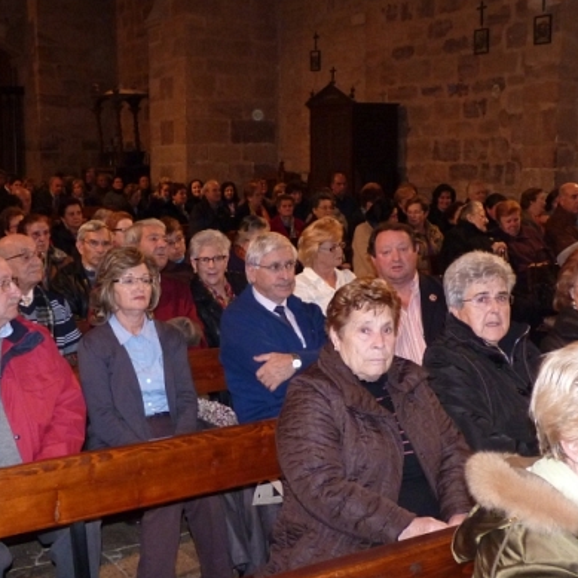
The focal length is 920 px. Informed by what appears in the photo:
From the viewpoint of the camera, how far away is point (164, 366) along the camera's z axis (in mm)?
3700

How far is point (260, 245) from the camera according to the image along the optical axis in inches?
156

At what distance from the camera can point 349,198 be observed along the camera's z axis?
34.5 ft

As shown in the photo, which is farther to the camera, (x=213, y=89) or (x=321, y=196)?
(x=213, y=89)

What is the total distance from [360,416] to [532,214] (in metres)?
6.18

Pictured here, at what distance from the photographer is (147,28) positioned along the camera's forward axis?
583 inches

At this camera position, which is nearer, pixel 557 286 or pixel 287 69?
pixel 557 286

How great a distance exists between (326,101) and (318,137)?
1.61 feet

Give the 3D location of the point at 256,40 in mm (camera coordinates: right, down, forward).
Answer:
(-508, -3833, 14312)

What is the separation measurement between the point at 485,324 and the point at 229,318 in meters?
1.14

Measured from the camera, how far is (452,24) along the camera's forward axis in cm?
1154

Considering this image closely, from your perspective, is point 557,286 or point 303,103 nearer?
point 557,286

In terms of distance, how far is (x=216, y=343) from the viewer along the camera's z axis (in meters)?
4.96

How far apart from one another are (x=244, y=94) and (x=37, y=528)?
12034mm

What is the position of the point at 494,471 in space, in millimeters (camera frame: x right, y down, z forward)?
(388, 346, 1748)

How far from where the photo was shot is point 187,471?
308cm

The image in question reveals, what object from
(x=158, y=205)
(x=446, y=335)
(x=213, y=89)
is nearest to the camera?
(x=446, y=335)

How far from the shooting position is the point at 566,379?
186 cm

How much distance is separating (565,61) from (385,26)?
3346 millimetres

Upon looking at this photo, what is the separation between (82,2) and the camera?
56.6 ft

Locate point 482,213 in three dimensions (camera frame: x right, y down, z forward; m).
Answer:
(1.52, -0.59, 7.29)

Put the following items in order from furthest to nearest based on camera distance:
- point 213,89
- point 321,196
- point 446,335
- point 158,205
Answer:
point 213,89 > point 158,205 > point 321,196 > point 446,335

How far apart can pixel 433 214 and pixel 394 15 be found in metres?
3.67
